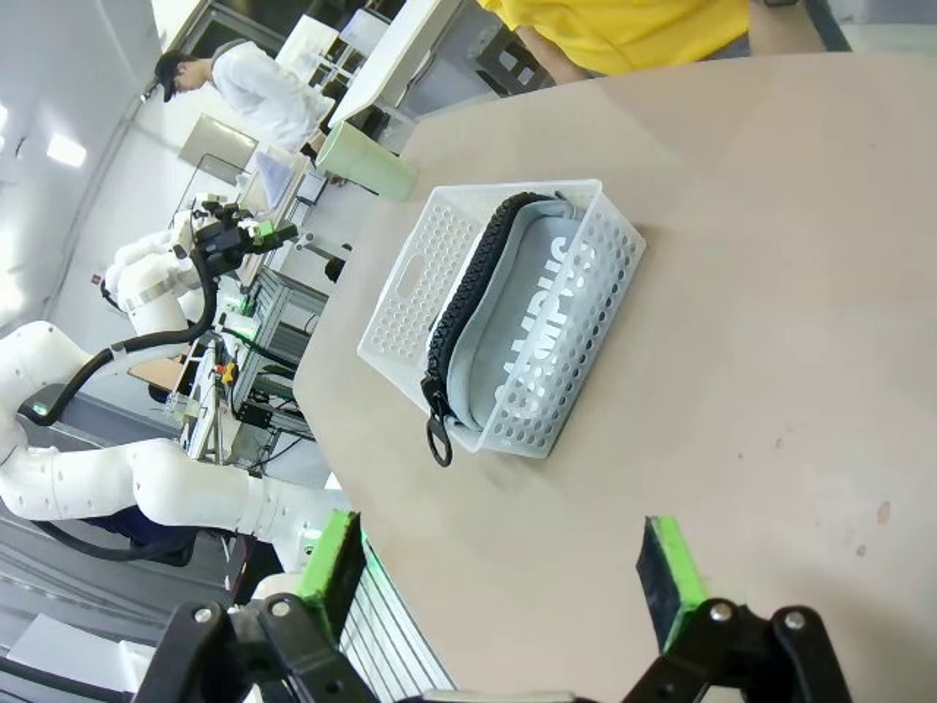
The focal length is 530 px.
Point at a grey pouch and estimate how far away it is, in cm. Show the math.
Position in the image: (479, 325)
Endpoints: (429, 443), (544, 196)
Span in pixels = sqrt((544 - 429)^2 + (443 - 196)^2) = 272 px
Physical span ≈ 21.7 cm
Depth = focal length * physical span / span in pixels = 530 * 21.7 / 272 = 42.3 cm
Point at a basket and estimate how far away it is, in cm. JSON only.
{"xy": [587, 277], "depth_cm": 37.4}
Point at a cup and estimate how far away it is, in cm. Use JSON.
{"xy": [349, 154], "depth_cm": 79.5}
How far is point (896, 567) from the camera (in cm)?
18.4
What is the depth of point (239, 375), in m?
2.074
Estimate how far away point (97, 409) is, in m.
3.690
